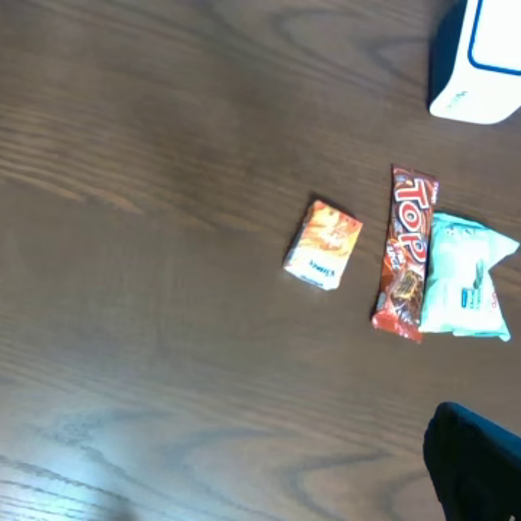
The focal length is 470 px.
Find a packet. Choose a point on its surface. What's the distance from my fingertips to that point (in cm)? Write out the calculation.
Where the fingertips would meet: pixel (194, 427), depth ≈ 9.5 cm
Packet: pixel (462, 311), depth ≈ 44.9 cm
Forward = object depth − fingertip depth = 44.9 − 9.5 = 35.4 cm
Right of the fingertips ≈ 25.4 cm
Down from the fingertips ≈ 1.5 cm
Distance = √(forward² + right² + down²) = √(35.4² + 25.4² + 1.5²) = 43.6 cm
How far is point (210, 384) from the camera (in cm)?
45.4
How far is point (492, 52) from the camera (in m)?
0.46
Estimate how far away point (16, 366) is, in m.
0.44
